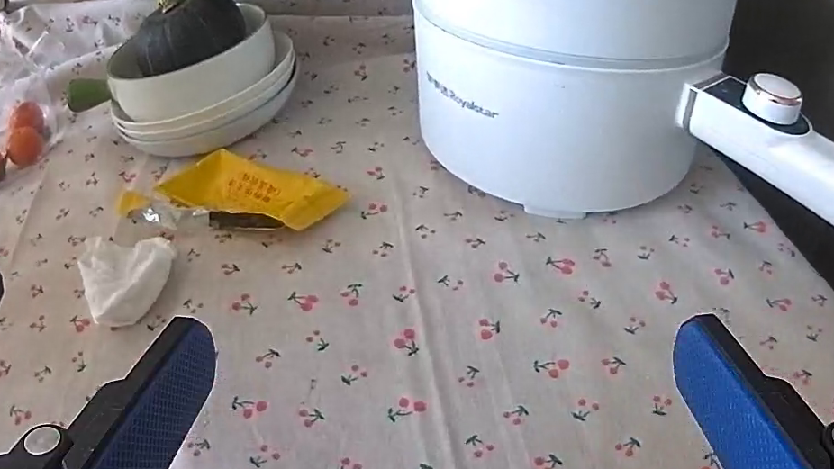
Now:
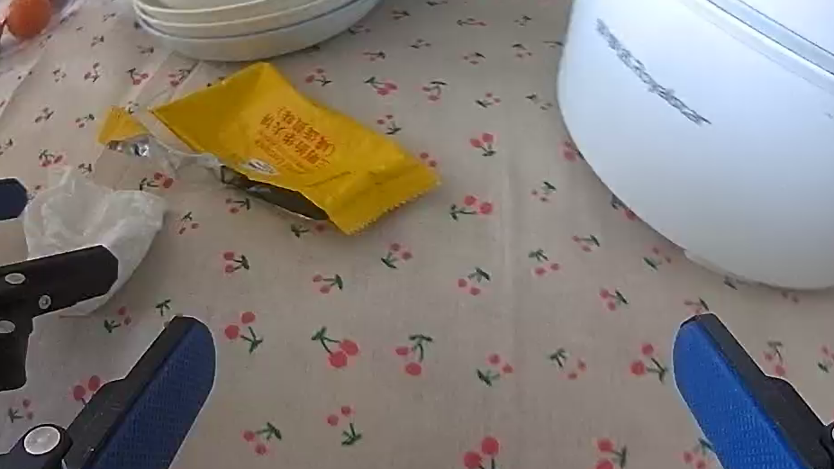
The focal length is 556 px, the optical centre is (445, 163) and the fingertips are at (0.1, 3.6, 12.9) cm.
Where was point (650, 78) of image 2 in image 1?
[460, 99]
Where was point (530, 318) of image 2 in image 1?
[422, 264]
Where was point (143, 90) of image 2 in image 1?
[136, 184]
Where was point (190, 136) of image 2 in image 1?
[183, 198]
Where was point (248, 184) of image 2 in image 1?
[228, 221]
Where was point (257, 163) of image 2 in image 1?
[232, 206]
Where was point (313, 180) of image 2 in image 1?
[270, 208]
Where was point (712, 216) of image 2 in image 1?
[524, 174]
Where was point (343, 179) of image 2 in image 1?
[289, 204]
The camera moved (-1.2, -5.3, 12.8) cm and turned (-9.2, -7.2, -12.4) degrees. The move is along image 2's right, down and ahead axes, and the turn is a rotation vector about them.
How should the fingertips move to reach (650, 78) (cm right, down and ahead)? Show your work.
In image 1: (460, 99)
Lens distortion: too large to triangulate
Depth ~ 19.7 cm
Right of the camera ~ 7.7 cm
Down from the camera ~ -3.2 cm
Offset = (right, down, depth) - fingertips = (7.7, -3.2, 19.7) - (0.1, 3.6, 12.9) = (7.6, -6.8, 6.8) cm
Between the fingers? no
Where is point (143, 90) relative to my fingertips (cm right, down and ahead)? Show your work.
In image 1: (136, 184)
Lens distortion: too large to triangulate
Depth ~ 28.5 cm
Right of the camera ~ -17.4 cm
Down from the camera ~ -4.2 cm
Offset = (right, down, depth) - fingertips = (-17.4, -4.2, 28.5) - (0.1, 3.6, 12.9) = (-17.5, -7.8, 15.6) cm
Between the fingers? no
